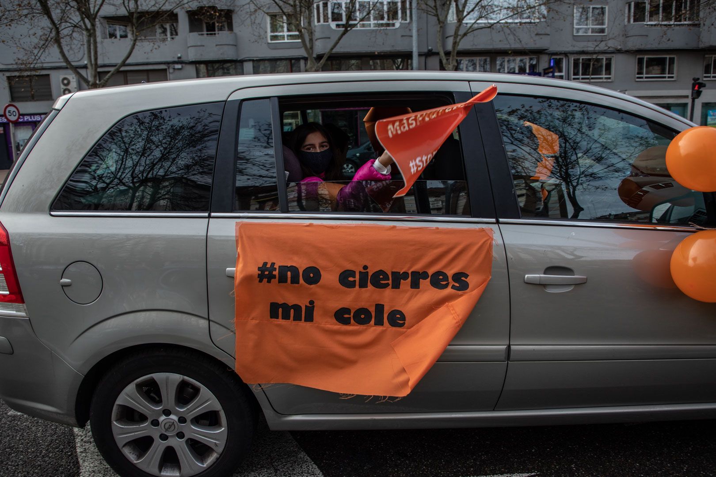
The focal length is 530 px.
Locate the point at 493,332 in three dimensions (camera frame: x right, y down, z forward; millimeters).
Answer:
(555, 383, 2156)

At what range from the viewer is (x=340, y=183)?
2.35 meters

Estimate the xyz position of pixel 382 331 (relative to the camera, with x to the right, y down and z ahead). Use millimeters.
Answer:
(99, 375, 2127)

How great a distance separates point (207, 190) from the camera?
2.21 m

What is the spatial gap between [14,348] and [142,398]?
1.89ft

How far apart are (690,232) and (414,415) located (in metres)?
1.40

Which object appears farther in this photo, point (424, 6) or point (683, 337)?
point (424, 6)

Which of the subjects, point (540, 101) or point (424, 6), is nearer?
point (540, 101)

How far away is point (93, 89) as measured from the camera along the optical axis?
2.36m

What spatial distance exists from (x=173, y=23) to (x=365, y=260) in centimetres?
2897

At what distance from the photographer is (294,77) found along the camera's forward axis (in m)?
2.29

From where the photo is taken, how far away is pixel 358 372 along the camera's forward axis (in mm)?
2150

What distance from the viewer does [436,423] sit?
225 centimetres

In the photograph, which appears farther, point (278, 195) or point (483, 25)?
point (483, 25)

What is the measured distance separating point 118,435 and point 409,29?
2633 centimetres

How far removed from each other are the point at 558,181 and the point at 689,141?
20.1 inches

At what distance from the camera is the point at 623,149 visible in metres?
2.35

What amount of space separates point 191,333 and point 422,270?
0.96m

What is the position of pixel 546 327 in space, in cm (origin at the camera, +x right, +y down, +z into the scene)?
(77, 36, 216)

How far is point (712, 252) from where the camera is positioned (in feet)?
6.72

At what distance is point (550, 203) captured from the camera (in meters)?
2.27
